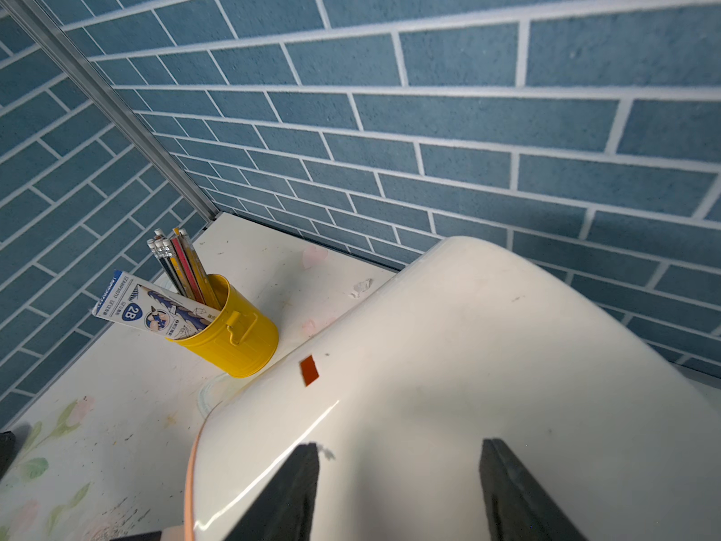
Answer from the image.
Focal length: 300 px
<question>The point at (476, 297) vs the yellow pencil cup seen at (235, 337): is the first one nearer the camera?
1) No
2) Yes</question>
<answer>2)</answer>
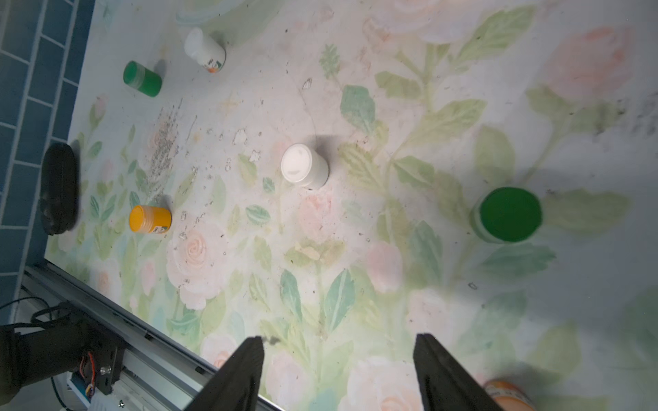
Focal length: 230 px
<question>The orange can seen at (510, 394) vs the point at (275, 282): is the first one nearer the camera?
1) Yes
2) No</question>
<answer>1)</answer>
